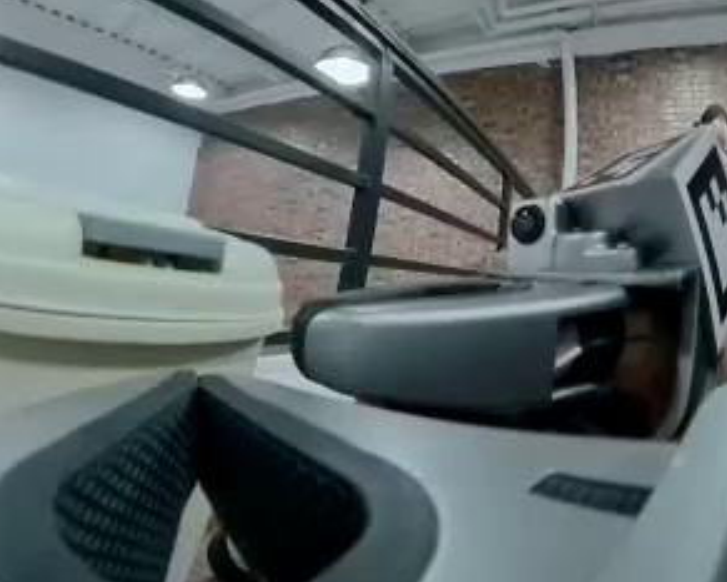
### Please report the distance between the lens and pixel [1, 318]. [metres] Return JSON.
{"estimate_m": 0.092}

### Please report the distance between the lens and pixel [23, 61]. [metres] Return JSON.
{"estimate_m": 0.279}

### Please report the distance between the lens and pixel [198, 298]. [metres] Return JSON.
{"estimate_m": 0.157}

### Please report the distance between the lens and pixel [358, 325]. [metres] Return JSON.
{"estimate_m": 0.097}

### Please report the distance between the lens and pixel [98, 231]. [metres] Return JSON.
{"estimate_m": 0.119}

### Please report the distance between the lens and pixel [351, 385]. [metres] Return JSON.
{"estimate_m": 0.102}

